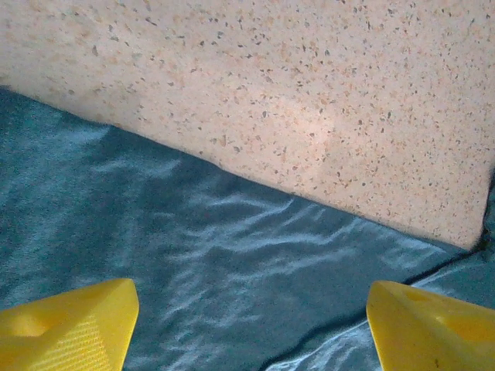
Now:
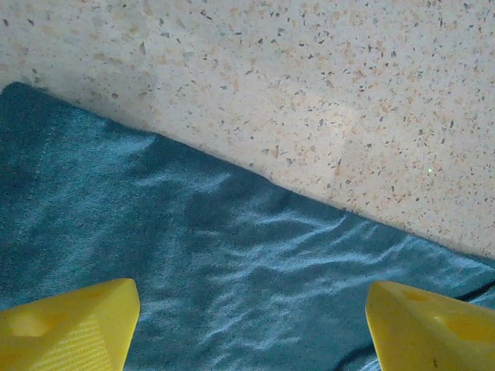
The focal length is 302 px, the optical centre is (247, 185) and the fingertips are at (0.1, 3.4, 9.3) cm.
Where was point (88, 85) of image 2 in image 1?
[46, 83]
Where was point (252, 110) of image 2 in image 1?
[198, 104]
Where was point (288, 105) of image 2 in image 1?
[231, 99]
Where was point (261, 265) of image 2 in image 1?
[216, 245]
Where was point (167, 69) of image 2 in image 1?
[118, 68]
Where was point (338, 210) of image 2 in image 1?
[286, 194]
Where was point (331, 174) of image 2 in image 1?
[278, 161]
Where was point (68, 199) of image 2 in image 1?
[30, 183]
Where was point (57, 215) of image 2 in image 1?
[21, 197]
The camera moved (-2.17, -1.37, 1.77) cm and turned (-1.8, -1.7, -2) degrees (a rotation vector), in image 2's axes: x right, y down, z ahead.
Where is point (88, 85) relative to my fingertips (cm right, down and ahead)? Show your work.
Match in image 1: (46, 83)
Lens distortion: small
Corrected for the turn = (46, 83) rotated by (1.8, 1.7, 2) degrees = (60, 68)
Shift in x = 60 - 88 = -28 px
Pixels from centre = 60 - 247 = -187 px
Depth = (focal length * move right - pixels from centre * move ahead) / shift = (302 * (-2.17) - (-187) * 1.77) / (-28) = (-655.34 - (-330.99)) / (-28) = -324.35 / (-28) = 11.6 cm
Right of the camera = (x - centre x) * depth / focal length = (88 - 247) * 11.6 / 302 = -6.1 cm
Down from the camera = (y - centre y) * depth / focal length = (85 - 185) * 11.6 / 302 = -3.8 cm
From the fingertips = (right, down, depth) - fingertips = (-6.1, -3.8, 11.6) - (0.1, 3.4, 9.3) = (-6.2, -7.2, 2.3) cm
Between the fingers? no
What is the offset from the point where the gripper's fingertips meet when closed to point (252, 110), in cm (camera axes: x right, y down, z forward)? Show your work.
Match in image 1: (198, 104)
Lens distortion: small
Corrected for the turn = (198, 104) rotated by (1.8, 1.7, 2) degrees = (210, 93)
Shift in x = 210 - 252 = -42 px
Pixels from centre = 210 - 247 = -37 px
Depth = (focal length * move right - pixels from centre * move ahead) / shift = (302 * (-2.17) - (-37) * 1.77) / (-42) = (-655.34 - (-65.49)) / (-42) = -589.85 / (-42) = 14.0 cm
Right of the camera = (x - centre x) * depth / focal length = (252 - 247) * 14.0 / 302 = 0.2 cm
Down from the camera = (y - centre y) * depth / focal length = (110 - 185) * 14.0 / 302 = -3.5 cm
From the fingertips = (right, down, depth) - fingertips = (0.2, -3.5, 14.0) - (0.1, 3.4, 9.3) = (0.1, -6.9, 4.7) cm
Between the fingers? no
